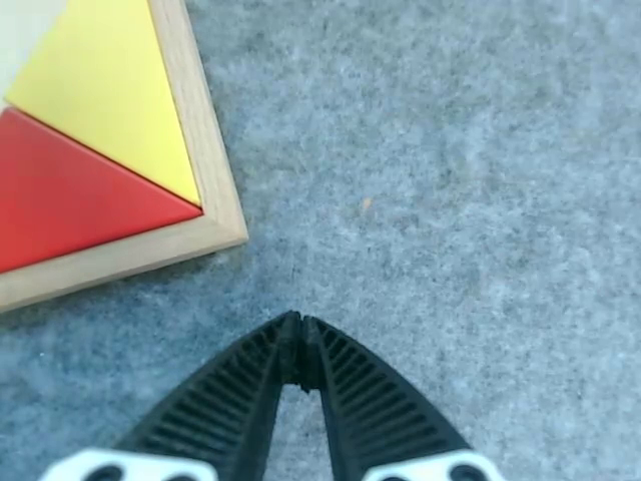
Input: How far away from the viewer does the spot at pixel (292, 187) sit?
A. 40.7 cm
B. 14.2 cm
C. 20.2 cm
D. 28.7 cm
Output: B
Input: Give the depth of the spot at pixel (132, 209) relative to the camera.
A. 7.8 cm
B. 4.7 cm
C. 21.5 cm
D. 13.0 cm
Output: D
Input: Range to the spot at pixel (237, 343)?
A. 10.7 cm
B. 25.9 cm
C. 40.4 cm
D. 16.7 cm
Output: A
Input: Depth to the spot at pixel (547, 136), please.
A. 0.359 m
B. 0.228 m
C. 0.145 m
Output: C
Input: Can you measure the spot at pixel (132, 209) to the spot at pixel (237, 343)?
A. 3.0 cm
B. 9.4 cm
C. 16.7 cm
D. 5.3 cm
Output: D
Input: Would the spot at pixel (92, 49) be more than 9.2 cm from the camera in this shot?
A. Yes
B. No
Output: A
